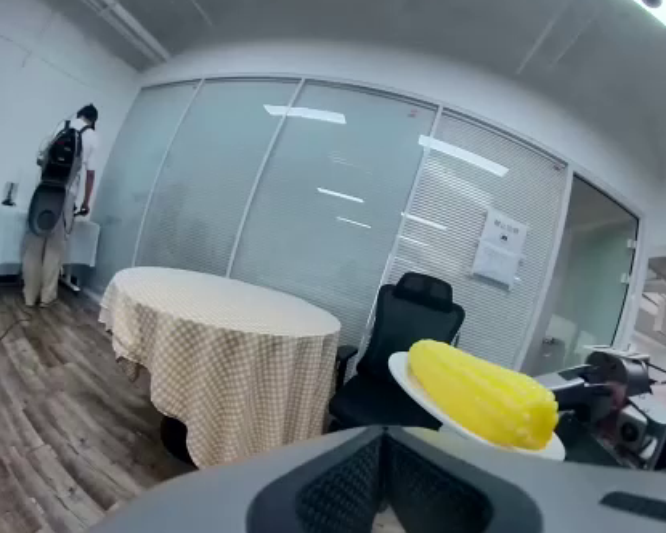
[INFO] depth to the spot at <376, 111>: 5ft
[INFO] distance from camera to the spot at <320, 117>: 6ft
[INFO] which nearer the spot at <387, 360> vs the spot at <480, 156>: the spot at <387, 360>
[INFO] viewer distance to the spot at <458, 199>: 5ft
